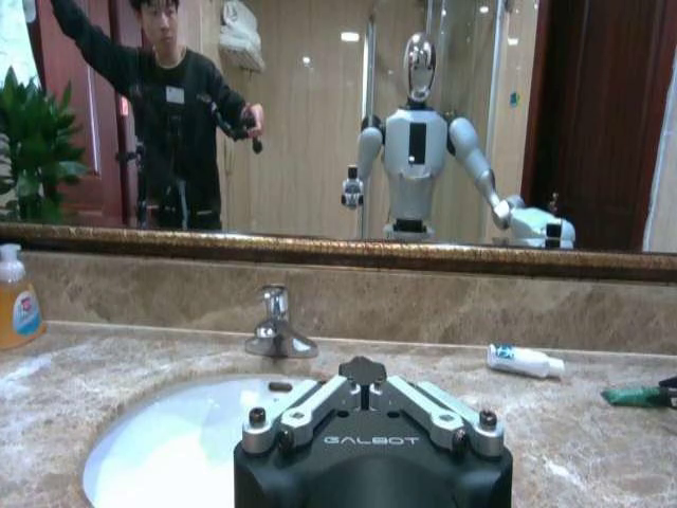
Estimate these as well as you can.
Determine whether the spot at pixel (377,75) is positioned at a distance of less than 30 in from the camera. no
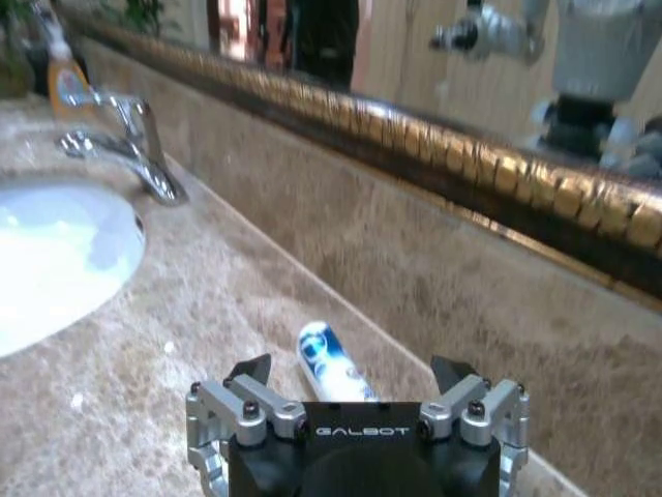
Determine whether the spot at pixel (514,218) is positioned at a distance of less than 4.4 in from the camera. no
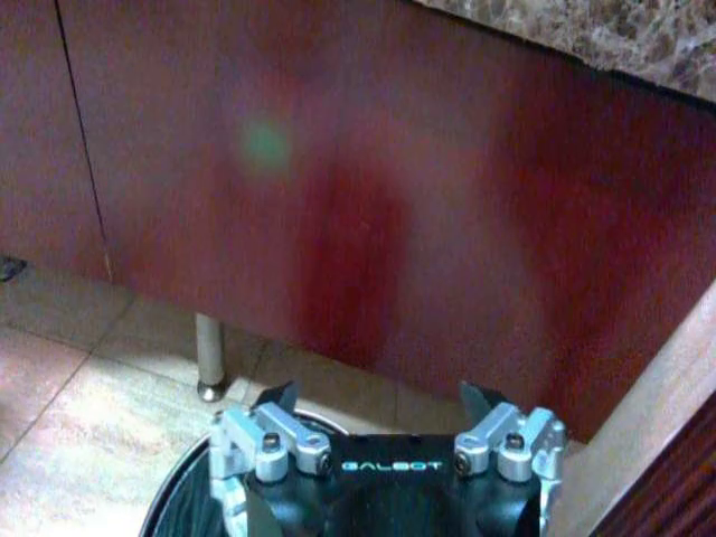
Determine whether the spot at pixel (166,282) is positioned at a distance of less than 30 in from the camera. yes
